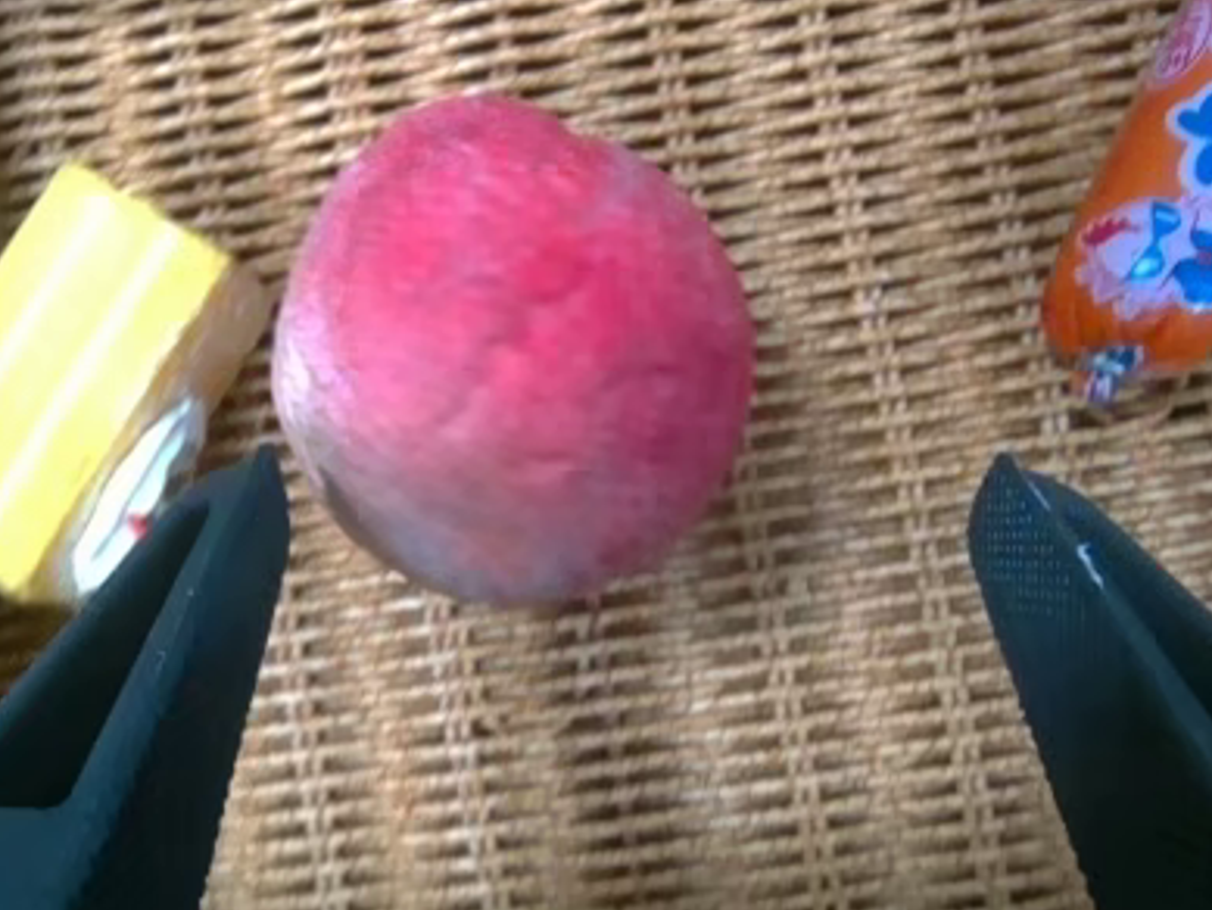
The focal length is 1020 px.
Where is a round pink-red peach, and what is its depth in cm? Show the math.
Location: (512, 344)
Edges: (296, 252), (731, 470)
Apparent span = √((731 - 296)² + (470 - 252)²) = 487 px
Physical span ≈ 6.2 cm
Distance from the camera = focal length · physical span / apparent span = 1020 · 6.2 / 487 = 13.0 cm
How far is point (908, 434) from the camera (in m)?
0.181
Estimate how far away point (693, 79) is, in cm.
18.7
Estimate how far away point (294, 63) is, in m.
0.189
